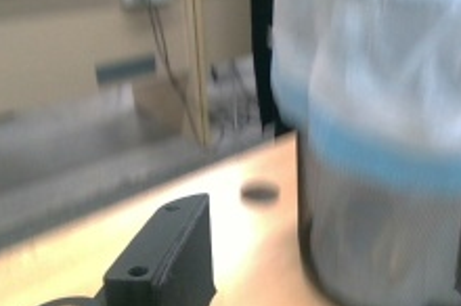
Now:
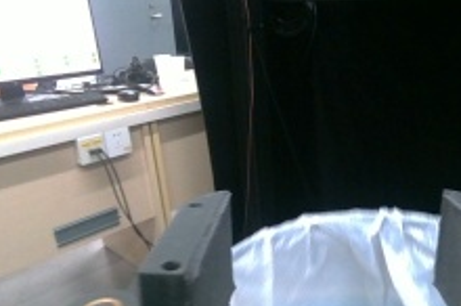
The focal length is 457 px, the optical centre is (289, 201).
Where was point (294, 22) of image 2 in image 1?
out of view
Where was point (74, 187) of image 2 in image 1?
[117, 27]
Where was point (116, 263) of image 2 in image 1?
[146, 122]
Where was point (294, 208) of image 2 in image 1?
hidden
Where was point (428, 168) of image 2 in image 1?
out of view
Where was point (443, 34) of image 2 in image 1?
out of view
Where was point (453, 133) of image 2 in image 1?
out of view
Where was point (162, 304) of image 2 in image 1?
on the gripper
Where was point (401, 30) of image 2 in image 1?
out of view
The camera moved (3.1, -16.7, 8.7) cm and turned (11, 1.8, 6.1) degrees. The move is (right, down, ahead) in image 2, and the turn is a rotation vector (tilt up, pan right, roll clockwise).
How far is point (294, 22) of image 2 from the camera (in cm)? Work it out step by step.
In image 1: out of view, so can't triangulate
Depth ~ 133.3 cm
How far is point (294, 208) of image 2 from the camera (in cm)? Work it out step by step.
In image 1: hidden, so can't triangulate
Depth ~ 157.9 cm
